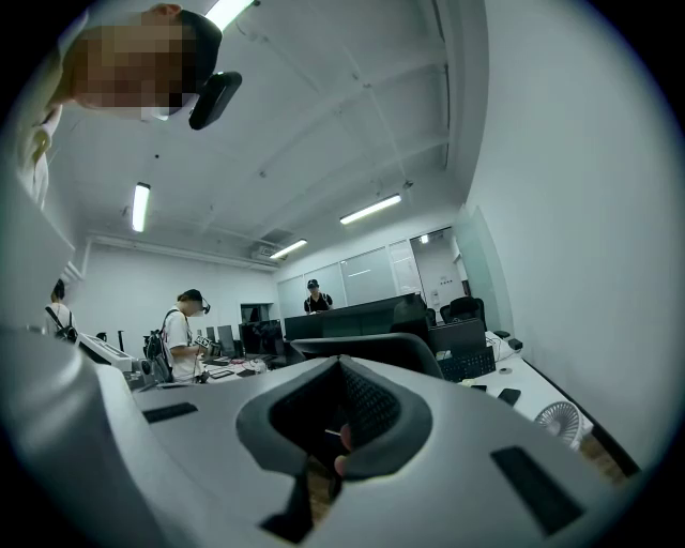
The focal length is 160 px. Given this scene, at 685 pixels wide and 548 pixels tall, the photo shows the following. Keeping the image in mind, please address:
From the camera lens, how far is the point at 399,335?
212mm

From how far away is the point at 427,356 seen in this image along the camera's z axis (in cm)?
21.5

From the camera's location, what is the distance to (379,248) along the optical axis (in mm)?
2862

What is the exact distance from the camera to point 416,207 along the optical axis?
258.4 cm

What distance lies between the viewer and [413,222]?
2.597 meters

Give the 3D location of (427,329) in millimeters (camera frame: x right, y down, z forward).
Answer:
(390, 254, 671)

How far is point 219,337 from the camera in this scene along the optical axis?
1662mm

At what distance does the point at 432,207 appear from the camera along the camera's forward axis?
2.447 metres

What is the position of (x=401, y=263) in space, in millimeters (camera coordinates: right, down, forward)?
(1007, -168, 2642)

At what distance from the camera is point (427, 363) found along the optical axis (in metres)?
0.215

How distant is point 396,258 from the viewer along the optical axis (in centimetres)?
269.4
